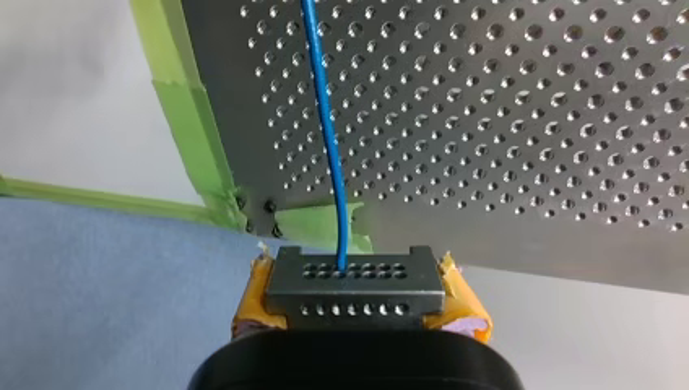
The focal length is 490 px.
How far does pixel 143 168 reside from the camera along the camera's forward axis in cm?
44.1

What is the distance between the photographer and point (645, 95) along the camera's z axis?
0.903 ft

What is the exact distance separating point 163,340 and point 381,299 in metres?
0.564

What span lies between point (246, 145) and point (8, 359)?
51.5 centimetres

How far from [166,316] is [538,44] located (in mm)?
501

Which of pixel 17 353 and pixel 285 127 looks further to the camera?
pixel 17 353

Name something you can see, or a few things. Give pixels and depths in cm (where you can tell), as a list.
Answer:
- silver metal table [527,122]: 30.6 cm
- thin blue cable [329,138]
- slate-blue sheet [98,309]: 59.6 cm
- dark grey rectangular connector [355,285]: 11.5 cm

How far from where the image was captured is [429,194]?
1.204 ft

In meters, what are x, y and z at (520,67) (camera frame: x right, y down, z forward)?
(0.101, -0.082, 0.284)

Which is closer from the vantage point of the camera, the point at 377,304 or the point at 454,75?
the point at 377,304

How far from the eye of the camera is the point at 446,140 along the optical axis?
33.0cm

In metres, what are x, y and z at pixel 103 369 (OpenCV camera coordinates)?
(-0.315, 0.208, 0.635)

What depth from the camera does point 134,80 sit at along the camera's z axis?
37.2cm

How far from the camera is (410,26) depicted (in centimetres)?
28.4

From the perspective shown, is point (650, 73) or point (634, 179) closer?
point (650, 73)

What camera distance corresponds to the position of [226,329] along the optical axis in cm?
58.8

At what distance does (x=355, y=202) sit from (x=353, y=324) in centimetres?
28.0

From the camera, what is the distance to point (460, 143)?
329mm
